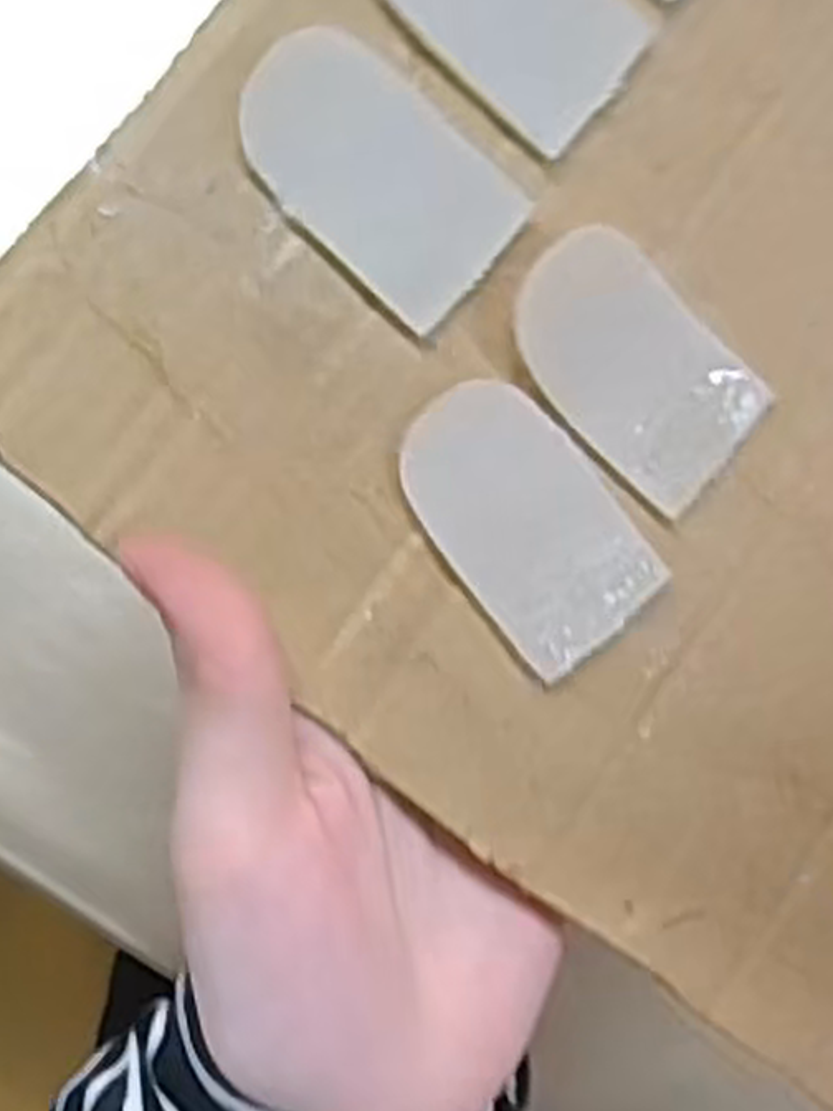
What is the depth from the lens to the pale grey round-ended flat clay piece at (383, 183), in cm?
23.2
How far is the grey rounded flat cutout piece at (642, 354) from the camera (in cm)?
24.0
